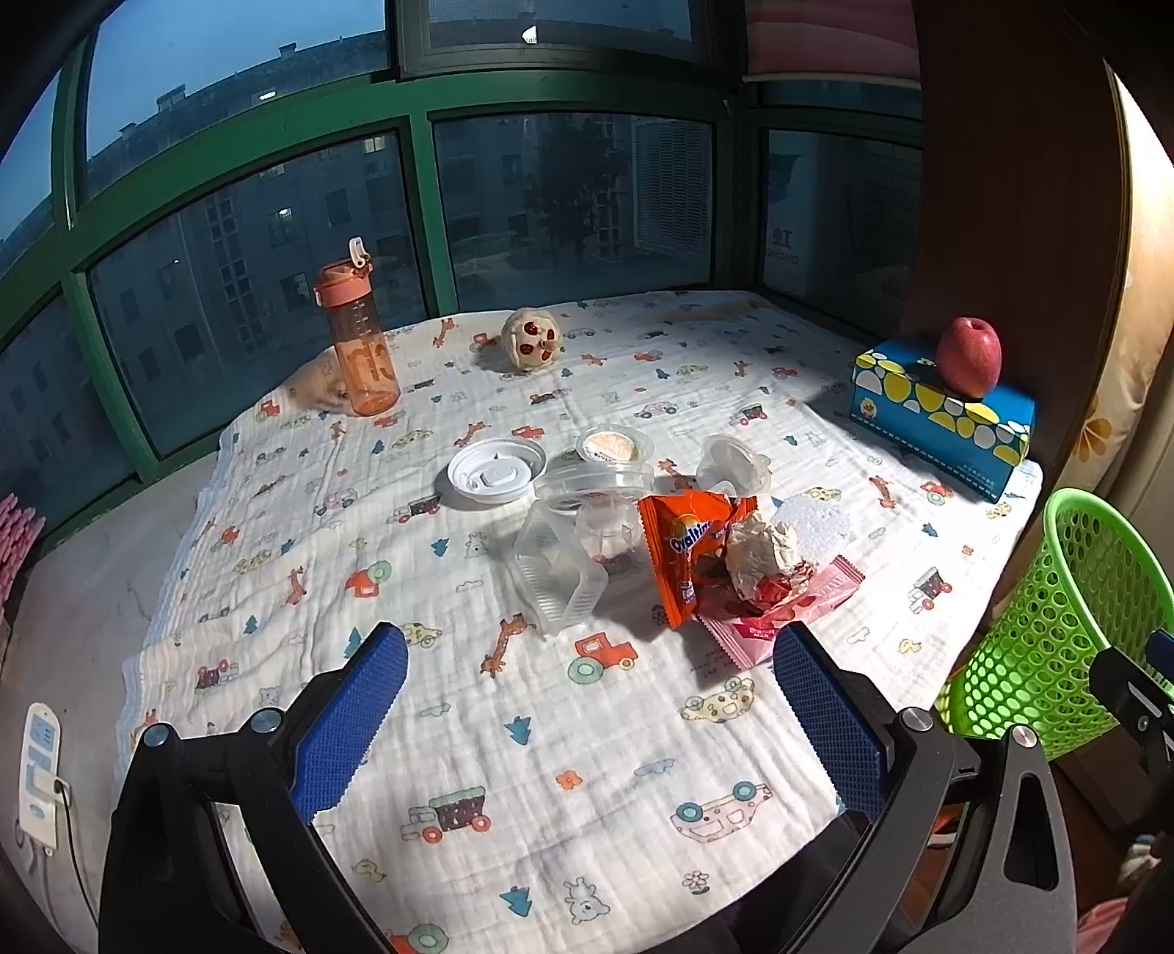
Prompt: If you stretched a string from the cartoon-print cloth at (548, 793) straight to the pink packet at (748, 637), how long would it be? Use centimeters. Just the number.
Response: 14.9

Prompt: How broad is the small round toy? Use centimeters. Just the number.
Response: 8.1

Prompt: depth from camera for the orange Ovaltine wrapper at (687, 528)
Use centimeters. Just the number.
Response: 25.6

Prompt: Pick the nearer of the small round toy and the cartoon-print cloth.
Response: cartoon-print cloth

